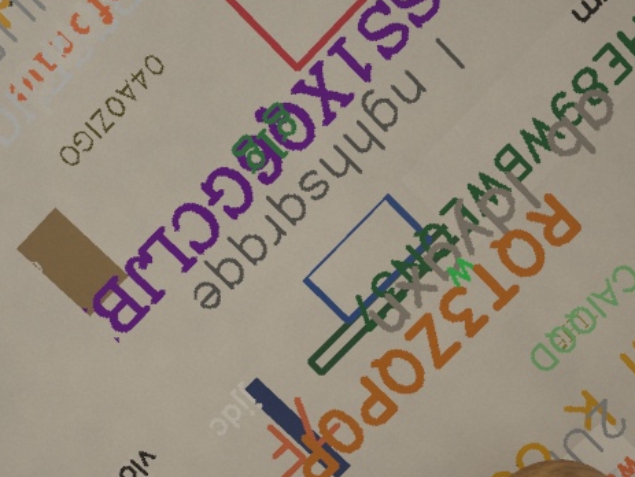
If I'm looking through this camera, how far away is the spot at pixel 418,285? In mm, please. 167 mm.
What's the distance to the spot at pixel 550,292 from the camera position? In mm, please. 170 mm.
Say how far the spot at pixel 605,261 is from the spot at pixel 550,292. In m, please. 0.016 m.
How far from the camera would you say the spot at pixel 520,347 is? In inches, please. 6.7 in.
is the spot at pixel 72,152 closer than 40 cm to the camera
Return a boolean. True
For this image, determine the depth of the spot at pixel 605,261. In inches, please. 6.8 in.
